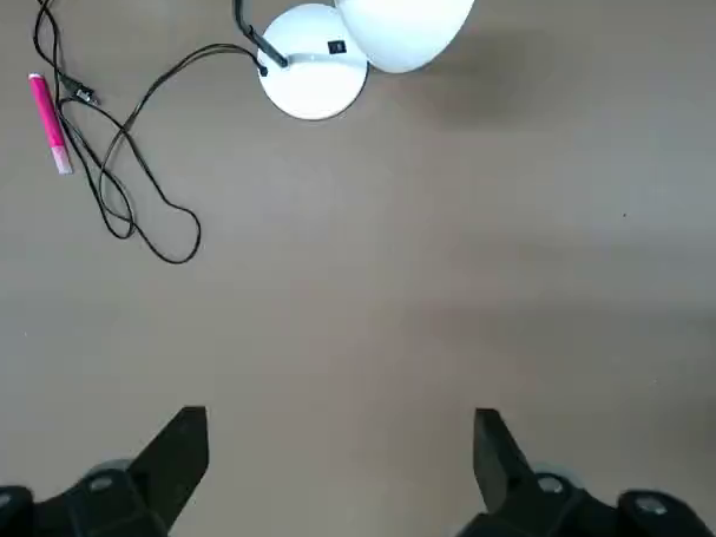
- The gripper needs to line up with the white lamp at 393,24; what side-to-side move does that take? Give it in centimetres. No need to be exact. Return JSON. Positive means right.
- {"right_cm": 2}
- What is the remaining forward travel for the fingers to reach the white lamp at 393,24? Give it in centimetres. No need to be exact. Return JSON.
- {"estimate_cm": 17}
